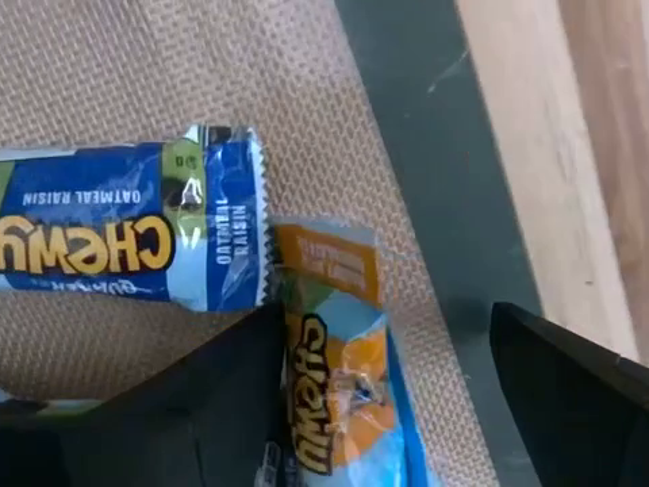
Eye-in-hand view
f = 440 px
**Checking: how far is the spot at pixel 203,425 from the spot at pixel 340,209?
[1] 60mm
[2] 30mm
[3] 121mm**
[1]

**Checking: how far is the spot at pixel 381,256 from the spot at pixel 502,420?
[1] 125mm
[2] 552mm
[3] 262mm
[4] 59mm**
[4]

**Checking: how far is the spot at pixel 296,64 from the spot at pixel 602,194?
[1] 321mm
[2] 81mm
[3] 162mm
[4] 640mm**
[2]

**What depth would a depth sensor at the camera report for the spot at pixel 502,420?
[1] 120mm
[2] 70mm**
[1]

**The spot at pixel 602,194 or the spot at pixel 203,425, farther from camera?
[1] the spot at pixel 602,194
[2] the spot at pixel 203,425**
[1]

**I want to know how far the spot at pixel 357,461 is from the camera.
[1] 91mm
[2] 324mm
[3] 139mm
[4] 212mm**
[1]

